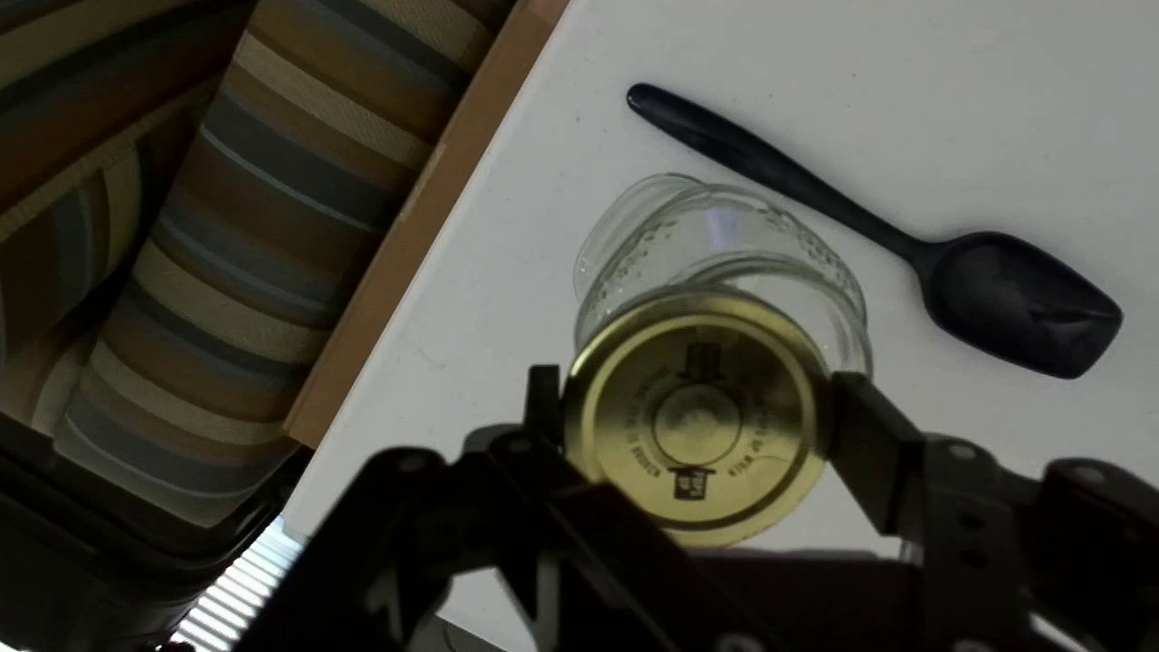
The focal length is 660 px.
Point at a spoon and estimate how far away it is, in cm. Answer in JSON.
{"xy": [946, 266], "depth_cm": 31.9}
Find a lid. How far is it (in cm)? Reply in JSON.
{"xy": [697, 425], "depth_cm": 15.4}
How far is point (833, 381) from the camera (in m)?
0.16
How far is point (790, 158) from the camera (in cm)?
31.8
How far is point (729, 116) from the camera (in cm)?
31.3
